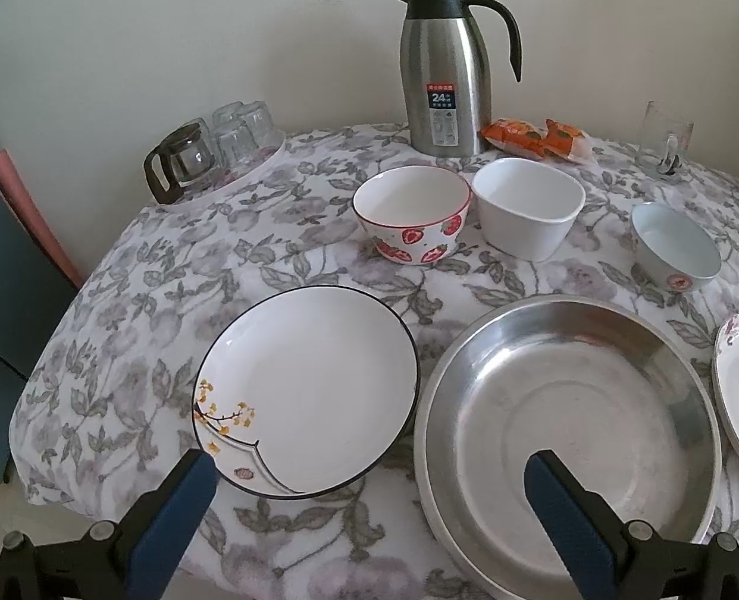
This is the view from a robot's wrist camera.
Depth reading at the spot at (x=345, y=412) (cm)? Leave out the unit. 27.0
Estimate the real-world distance between the spot at (x=184, y=66) and the spot at (x=392, y=163). [cm] Leave out the unit. 53.2
In this picture, how far from the camera is the spot at (x=441, y=533) (cm)? Leave out the unit. 17.3
Figure out whether the spot at (x=508, y=272) or the spot at (x=348, y=549) is nearer the camera. spot at (x=348, y=549)
the camera and the spot at (x=255, y=298) less than 17 centimetres apart? no
Roughly how far is the spot at (x=255, y=298) from the spot at (x=345, y=412) in the actual scene (cm)? Leave out the unit. 16.8
